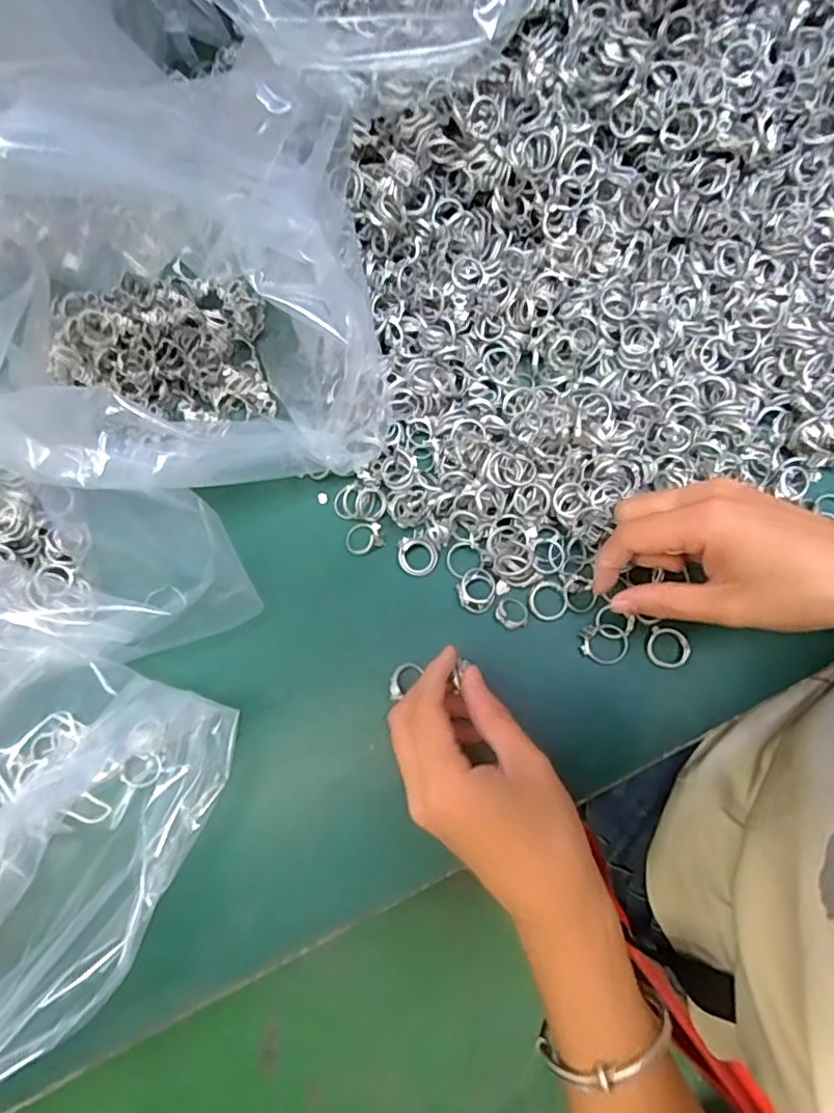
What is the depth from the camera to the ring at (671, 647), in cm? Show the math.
Edges: (644, 647), (691, 647)
True span across the view ≈ 2.6 cm
Span in the image = 691 - 644 = 47 px
Focal length ≈ 600 px
Depth = focal length * true span / span in the image = 600 * 2.6 / 47 = 33.2 cm
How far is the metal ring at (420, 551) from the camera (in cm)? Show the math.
Edges: (397, 557), (438, 557)
True span across the view ≈ 2.5 cm
Span in the image = 438 - 397 = 41 px
Depth = focal length * true span / span in the image = 600 * 2.5 / 41 = 36.6 cm
